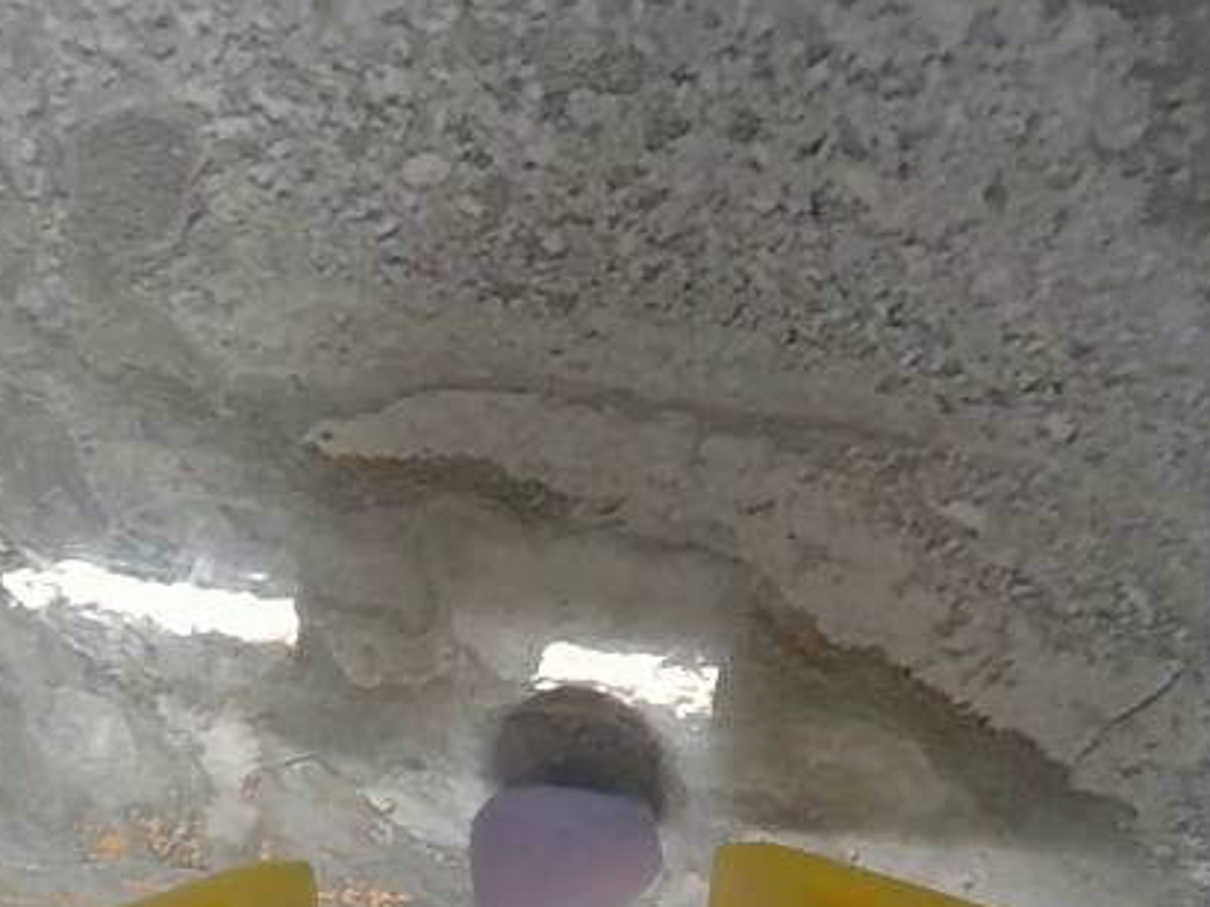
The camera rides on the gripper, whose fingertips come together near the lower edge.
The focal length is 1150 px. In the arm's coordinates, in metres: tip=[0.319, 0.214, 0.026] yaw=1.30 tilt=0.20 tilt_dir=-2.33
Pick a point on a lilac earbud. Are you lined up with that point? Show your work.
Lilac earbud: at (566, 858)
Where the gripper would land: (524, 862)
Error right in the image ~ 0.003 m
Error up in the image ~ 0.000 m
Image right, in the arm's axes = (cos(yaw), sin(yaw)) = (cos(1.30), sin(1.30)) = (0.267, 0.964)
Image up, in the arm's axes = (-sin(yaw), cos(yaw)) = (-0.964, 0.267)
Move = error right * image right + error up * image up = 0.003 * (0.267, 0.964) + 0.000 * (-0.964, 0.267) = (0.001, 0.003) m
Goal = tip + move = (0.319, 0.214) + (0.001, 0.003) = (0.320, 0.217) m
Length of the move = sqrt(0.001**2 + 0.003**2) = 0.003 m
Lined up (within 0.02 m)? 0.003 < 0.02, so yes
